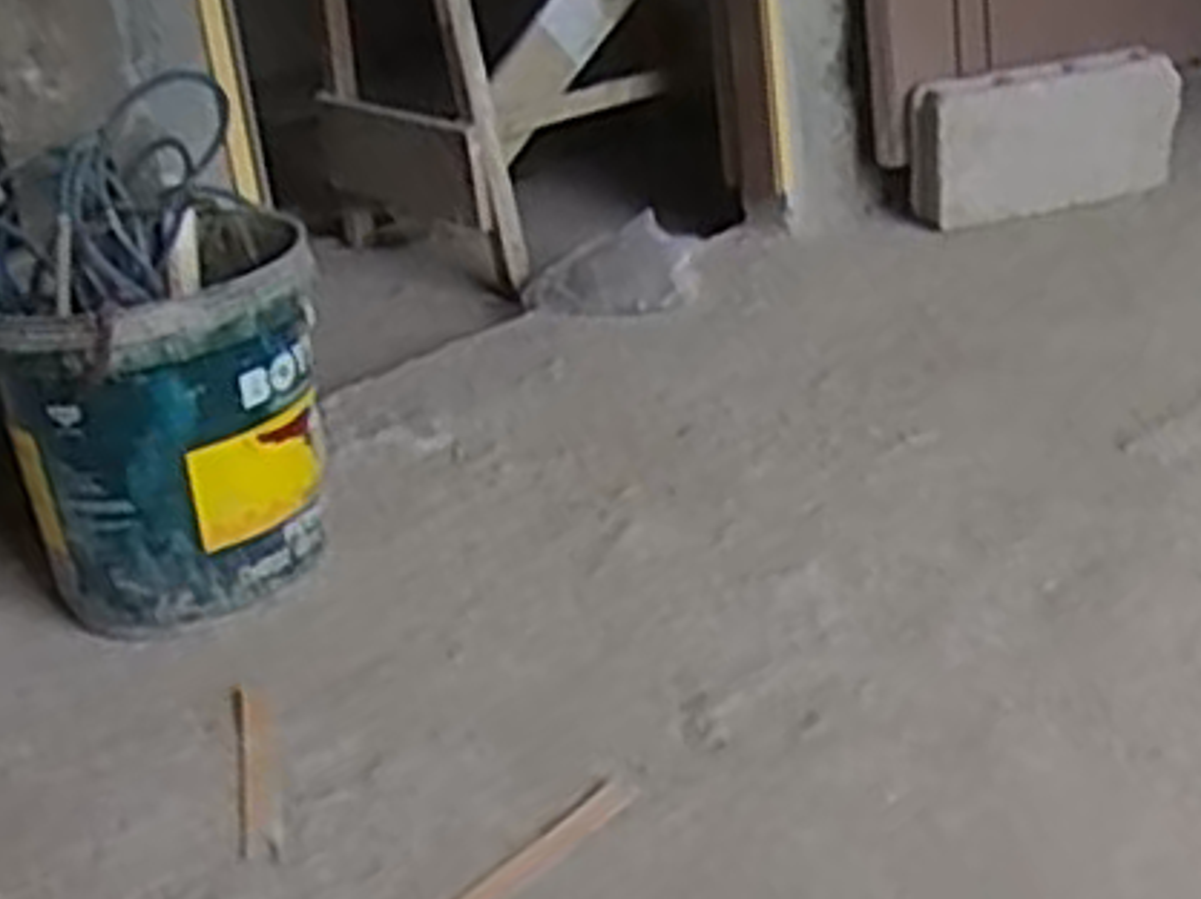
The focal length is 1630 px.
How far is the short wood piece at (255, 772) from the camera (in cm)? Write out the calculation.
Endpoints: (253, 691), (262, 859)
Real size ≈ 13.0 cm
Size in the image = √((262 − 253)² + (859 − 691)²) = 168 px
Depth = focal length × real size / size in the image = 1630 × 13.0 / 168 = 126.1 cm
